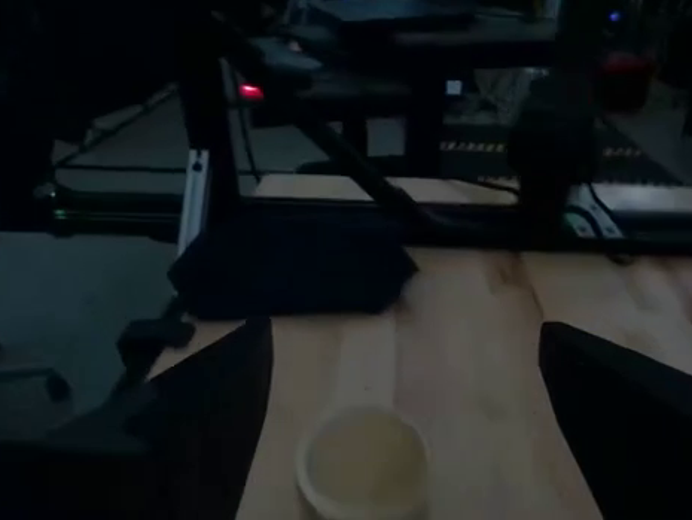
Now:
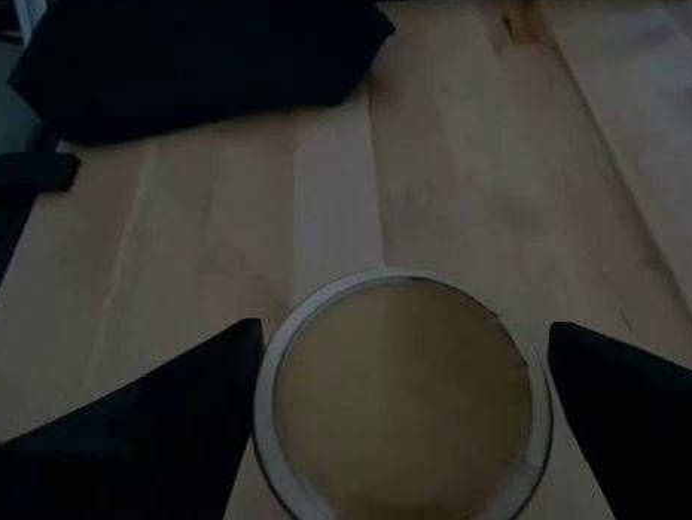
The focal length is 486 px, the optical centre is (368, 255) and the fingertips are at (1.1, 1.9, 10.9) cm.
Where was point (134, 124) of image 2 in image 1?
[237, 309]
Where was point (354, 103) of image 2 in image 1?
[386, 314]
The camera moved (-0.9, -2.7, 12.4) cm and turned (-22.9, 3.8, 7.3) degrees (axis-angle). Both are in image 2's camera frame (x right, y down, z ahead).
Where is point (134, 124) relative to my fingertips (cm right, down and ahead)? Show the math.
In image 1: (237, 309)
Lens distortion: small
With the camera's turn undone = (237, 309) rotated by (22.9, -3.8, -7.3) degrees = (192, 130)
Shift in x = 192 - 134 = 58 px
Pixels from centre = 192 - 368 = -176 px
Depth = (focal length * move right - pixels from centre * move ahead) / shift = (486 * (-0.9) - (-176) * 12.4) / 58 = (-437.4 - (-2182.4)) / 58 = 1745 / 58 = 30.1 cm
Right of the camera ≈ -14.6 cm
Down from the camera ≈ -8.2 cm
Offset = (right, down, depth) - fingertips = (-14.6, -8.2, 30.1) - (1.1, 1.9, 10.9) = (-15.7, -10.1, 19.2) cm
Between the fingers? no
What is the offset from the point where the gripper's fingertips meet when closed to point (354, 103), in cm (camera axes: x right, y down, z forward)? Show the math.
In image 1: (386, 314)
Lens distortion: small
With the camera's turn undone = (386, 314) rotated by (22.9, -3.8, -7.3) degrees = (348, 116)
Shift in y = 116 - 103 = 13 px
Pixels from centre = 116 - 255 = -139 px
Depth = (focal length * move down - pixels from centre * move ahead) / shift = (486 * (-2.7) - (-139) * 12.4) / 13 = (-1312.2 - (-1723.6)) / 13 = 411.4 / 13 = 31.6 cm
Right of the camera = (x - centre x) * depth / focal length = (354 - 368) * 31.6 / 486 = -0.9 cm
Down from the camera = (y - centre y) * depth / focal length = (103 - 255) * 31.6 / 486 = -9.9 cm
Offset = (right, down, depth) - fingertips = (-0.9, -9.9, 31.6) - (1.1, 1.9, 10.9) = (-2.0, -11.8, 20.7) cm
Between the fingers? no
